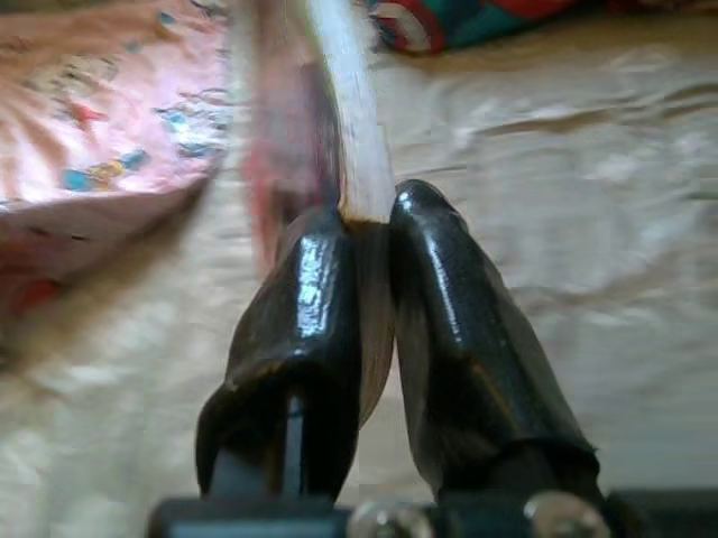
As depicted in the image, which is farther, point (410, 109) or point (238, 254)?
point (410, 109)

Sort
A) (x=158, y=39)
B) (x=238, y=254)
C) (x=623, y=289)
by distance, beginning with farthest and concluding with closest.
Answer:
(x=158, y=39), (x=238, y=254), (x=623, y=289)

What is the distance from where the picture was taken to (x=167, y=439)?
40.7 cm

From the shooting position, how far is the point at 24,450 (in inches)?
16.02

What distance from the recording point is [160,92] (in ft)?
2.712

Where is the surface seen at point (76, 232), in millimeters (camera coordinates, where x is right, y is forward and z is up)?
(-327, 525, 39)

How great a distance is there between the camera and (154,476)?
0.386m

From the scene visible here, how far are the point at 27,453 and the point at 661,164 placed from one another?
799 millimetres

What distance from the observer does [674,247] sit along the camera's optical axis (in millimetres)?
495

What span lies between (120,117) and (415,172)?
1.740 ft

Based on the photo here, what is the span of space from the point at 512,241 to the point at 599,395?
0.658ft

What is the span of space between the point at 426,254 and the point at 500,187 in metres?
0.572

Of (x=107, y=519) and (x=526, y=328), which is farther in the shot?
(x=107, y=519)

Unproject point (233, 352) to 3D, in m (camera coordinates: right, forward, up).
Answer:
(-0.020, 0.076, -0.015)

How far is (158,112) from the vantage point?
0.779 meters

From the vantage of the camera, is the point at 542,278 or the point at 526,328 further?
the point at 542,278

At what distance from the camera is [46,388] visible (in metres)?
0.449

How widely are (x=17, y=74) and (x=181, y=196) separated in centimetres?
62.9

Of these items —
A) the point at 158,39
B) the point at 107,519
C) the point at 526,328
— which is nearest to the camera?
the point at 526,328

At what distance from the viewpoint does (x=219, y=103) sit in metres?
0.792

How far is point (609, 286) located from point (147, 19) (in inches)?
43.73

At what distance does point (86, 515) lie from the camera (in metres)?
0.369

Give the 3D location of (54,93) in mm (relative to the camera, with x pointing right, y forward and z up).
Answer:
(-572, 850, 329)
